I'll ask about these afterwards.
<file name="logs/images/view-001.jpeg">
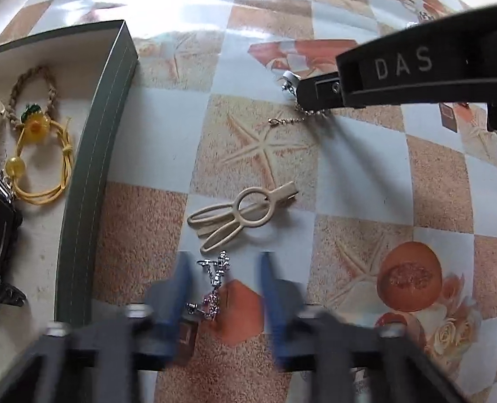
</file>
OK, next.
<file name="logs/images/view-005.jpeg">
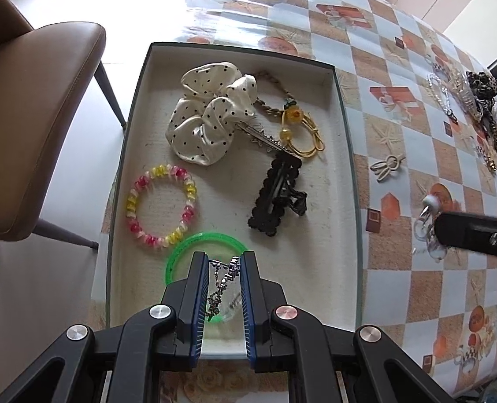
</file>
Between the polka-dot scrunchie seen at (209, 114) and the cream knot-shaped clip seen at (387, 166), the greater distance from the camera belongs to the cream knot-shaped clip.
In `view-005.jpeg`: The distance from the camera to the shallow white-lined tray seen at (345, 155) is 25.8 cm.
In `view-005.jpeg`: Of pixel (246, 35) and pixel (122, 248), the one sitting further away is pixel (246, 35).
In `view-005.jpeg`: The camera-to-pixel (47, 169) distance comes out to 35.9 cm.
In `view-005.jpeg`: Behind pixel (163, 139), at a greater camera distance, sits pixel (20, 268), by 39.1 cm.
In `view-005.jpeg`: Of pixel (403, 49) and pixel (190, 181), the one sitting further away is pixel (403, 49).
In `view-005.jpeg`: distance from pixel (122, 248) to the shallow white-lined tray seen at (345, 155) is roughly 22.7 cm
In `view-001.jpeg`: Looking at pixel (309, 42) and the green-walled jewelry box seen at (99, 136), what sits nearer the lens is the green-walled jewelry box seen at (99, 136).
